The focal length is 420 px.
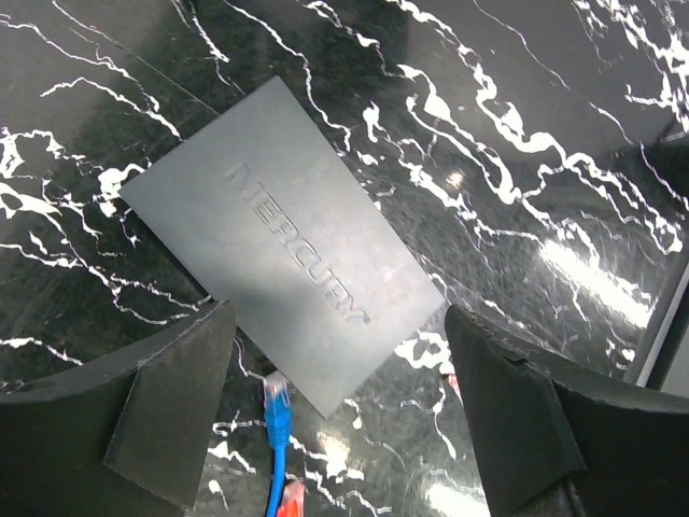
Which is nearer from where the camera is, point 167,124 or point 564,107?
point 167,124

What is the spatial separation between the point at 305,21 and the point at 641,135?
0.283 meters

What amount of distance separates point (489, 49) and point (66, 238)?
11.28 inches

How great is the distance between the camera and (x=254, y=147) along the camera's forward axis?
0.702 feet

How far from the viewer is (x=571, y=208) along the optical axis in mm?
316

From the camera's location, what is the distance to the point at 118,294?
218 mm

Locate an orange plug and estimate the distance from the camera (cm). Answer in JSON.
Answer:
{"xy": [291, 498], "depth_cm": 24.0}

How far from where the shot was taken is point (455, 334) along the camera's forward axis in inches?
5.64

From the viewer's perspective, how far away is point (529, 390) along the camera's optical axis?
87 mm

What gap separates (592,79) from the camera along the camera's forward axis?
1.048ft

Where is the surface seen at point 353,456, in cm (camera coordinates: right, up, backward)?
(0.5, -12.2, -26.4)

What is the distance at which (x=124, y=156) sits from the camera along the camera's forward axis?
0.217m

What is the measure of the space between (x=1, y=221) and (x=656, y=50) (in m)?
0.469

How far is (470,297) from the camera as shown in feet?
0.948

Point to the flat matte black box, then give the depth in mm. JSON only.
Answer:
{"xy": [285, 242], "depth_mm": 221}

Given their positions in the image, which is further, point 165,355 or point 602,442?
point 165,355

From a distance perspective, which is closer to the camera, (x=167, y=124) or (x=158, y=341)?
(x=158, y=341)

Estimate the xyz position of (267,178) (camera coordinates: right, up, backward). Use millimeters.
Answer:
(-41, 43, -217)

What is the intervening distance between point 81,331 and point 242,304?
8.4 cm
